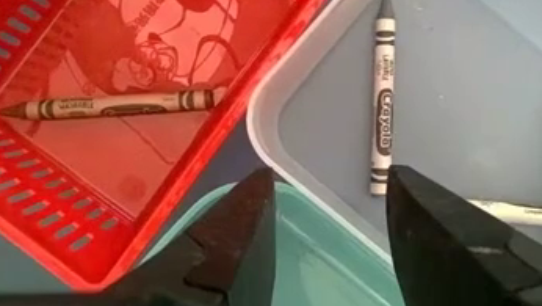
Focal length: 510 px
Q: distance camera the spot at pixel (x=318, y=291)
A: approximately 224 mm
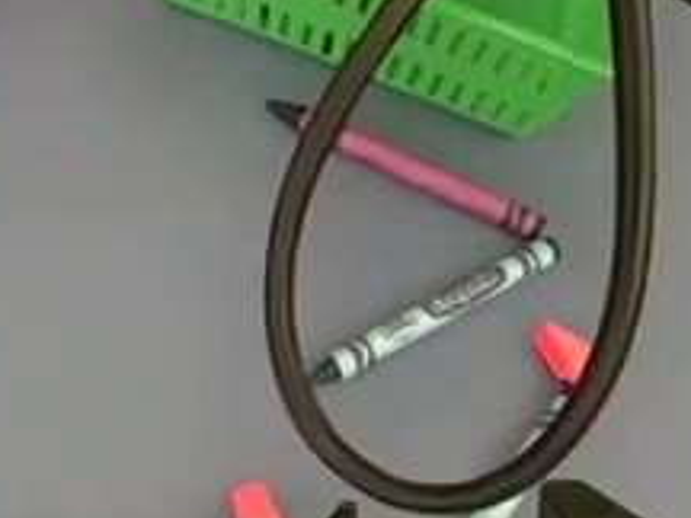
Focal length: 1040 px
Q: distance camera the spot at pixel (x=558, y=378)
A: approximately 301 mm
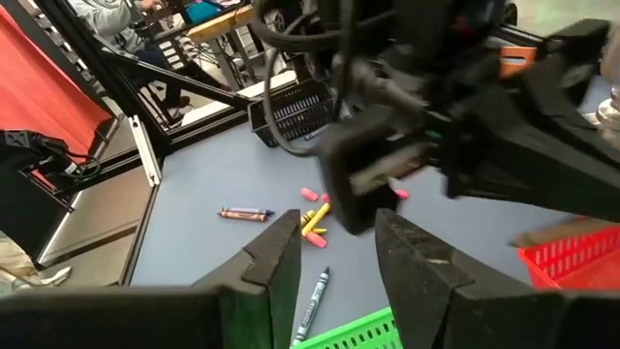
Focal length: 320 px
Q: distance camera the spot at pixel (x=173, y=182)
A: approximately 605 mm
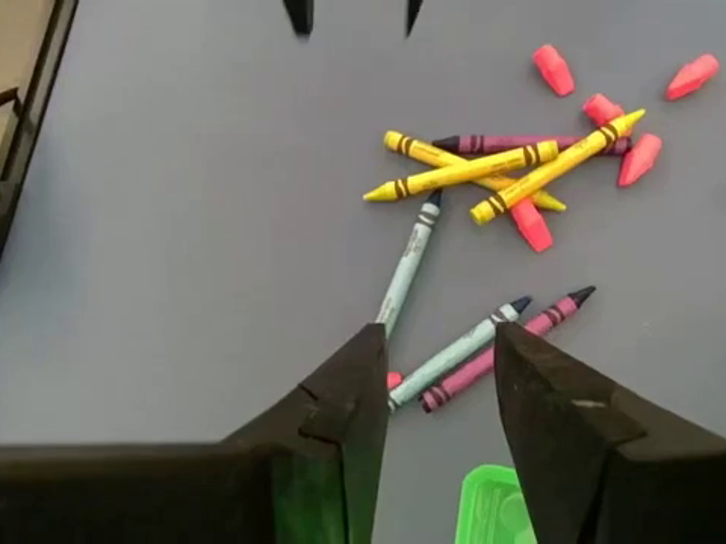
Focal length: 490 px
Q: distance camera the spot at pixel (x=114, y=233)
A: approximately 265 mm
